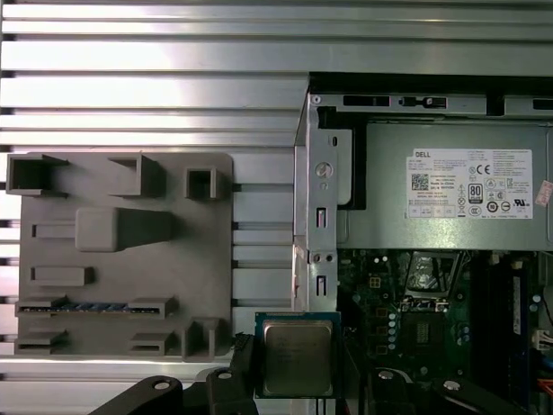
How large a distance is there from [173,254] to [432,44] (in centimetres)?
35.3

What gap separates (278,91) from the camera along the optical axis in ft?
1.24

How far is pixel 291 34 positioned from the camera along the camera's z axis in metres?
0.38

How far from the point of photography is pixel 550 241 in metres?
0.21

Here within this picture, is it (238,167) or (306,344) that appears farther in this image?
(238,167)

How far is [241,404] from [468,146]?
0.20 metres

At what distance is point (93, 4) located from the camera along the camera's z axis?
382 millimetres

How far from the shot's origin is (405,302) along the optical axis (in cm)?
34.9

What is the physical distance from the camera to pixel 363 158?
204 mm

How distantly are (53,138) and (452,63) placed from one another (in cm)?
43.4

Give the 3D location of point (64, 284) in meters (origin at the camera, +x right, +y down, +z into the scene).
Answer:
(-0.211, 0.076, 0.351)

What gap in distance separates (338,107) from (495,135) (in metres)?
0.10

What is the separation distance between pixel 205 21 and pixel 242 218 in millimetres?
215

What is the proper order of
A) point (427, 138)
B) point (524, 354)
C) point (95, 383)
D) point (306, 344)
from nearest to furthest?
1. point (306, 344)
2. point (427, 138)
3. point (524, 354)
4. point (95, 383)

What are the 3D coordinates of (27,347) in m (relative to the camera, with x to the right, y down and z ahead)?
(-0.241, 0.136, 0.341)

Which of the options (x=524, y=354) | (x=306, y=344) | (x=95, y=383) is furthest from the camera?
(x=95, y=383)

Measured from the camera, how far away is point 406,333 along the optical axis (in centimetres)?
34.9

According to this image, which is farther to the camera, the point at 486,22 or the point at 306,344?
the point at 486,22

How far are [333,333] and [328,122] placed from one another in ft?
0.38

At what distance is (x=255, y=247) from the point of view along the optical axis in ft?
1.22

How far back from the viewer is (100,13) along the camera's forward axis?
38.1 centimetres

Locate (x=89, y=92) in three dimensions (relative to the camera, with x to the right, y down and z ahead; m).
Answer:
(-0.200, -0.123, 0.378)

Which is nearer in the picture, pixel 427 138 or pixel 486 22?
pixel 427 138
